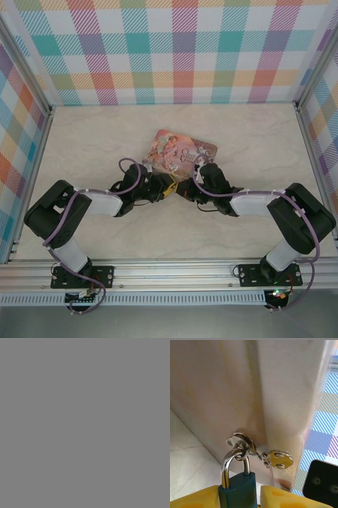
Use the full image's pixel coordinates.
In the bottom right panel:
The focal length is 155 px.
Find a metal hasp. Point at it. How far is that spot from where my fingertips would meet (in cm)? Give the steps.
Where the fingertips would meet: at (241, 493), depth ≈ 9.3 cm
Metal hasp: at (279, 459), depth ≈ 8.3 cm
Ahead = object depth − fingertip depth = 8.3 − 9.3 = -1.0 cm
Right of the fingertips ≈ 2.1 cm
Down from the fingertips ≈ -2.2 cm
Total distance = √(ahead² + right² + down²) = √((-1.0)² + 2.1² + (-2.2)²) = 3.2 cm
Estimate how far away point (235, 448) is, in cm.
8.4
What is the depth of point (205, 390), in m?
0.066
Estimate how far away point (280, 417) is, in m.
0.057
